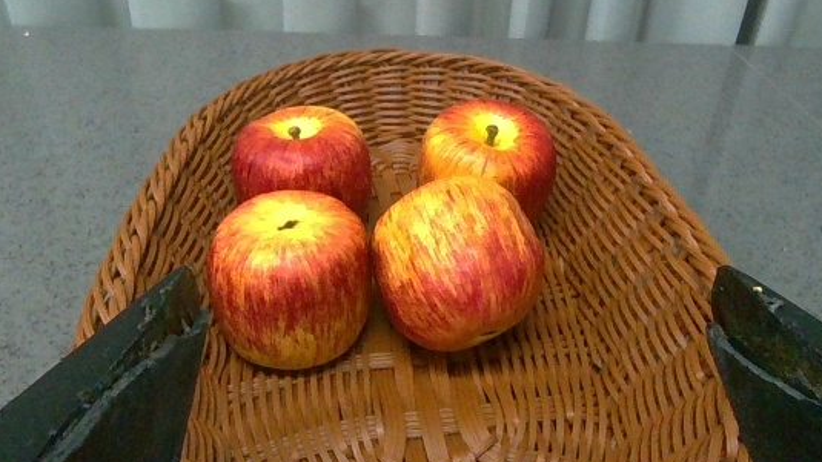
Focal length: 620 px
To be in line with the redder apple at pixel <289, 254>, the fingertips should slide 0.05 meters left.
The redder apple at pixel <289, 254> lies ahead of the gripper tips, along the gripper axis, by 0.10 meters.
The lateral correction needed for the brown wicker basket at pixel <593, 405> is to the right.
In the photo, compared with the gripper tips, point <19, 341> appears lower.
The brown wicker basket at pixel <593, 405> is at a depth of 0.24 meters.
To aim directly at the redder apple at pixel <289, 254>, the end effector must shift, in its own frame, down.
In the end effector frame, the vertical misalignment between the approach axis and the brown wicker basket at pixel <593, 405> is 0.14 meters down.
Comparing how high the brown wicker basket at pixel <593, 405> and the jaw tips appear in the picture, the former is lower.
